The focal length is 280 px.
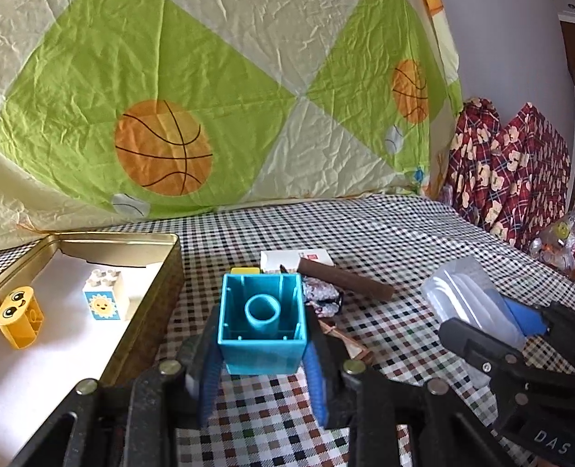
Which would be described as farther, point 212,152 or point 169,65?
point 212,152

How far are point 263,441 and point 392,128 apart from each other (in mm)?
624

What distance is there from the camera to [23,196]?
0.31m

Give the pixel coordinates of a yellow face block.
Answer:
(18, 317)

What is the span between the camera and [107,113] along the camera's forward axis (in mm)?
325

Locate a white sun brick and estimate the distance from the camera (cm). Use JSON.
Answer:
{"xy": [105, 297], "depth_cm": 20.3}

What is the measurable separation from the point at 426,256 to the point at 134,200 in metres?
0.46

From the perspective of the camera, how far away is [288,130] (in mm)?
474

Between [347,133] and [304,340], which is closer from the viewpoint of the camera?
[304,340]

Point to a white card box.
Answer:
[294,258]

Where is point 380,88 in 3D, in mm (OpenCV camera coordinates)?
(206, -312, 527)

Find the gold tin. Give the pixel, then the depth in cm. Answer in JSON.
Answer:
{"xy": [151, 297], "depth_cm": 19.8}

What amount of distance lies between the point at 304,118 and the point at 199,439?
0.49 meters

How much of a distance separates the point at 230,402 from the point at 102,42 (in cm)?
47.7

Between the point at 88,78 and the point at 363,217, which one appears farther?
the point at 363,217

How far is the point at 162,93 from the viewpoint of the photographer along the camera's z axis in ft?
1.16

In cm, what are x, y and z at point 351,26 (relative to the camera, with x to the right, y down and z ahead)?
(14.0, -41.9, 44.5)

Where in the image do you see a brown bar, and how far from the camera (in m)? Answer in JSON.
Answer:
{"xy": [346, 280], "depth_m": 0.264}

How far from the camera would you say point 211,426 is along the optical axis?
5.70 inches

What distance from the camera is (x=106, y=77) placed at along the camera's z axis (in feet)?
0.99

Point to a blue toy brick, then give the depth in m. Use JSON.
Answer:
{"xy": [262, 325], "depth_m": 0.098}

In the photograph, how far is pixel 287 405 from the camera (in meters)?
0.17

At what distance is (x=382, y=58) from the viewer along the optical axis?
0.50 metres
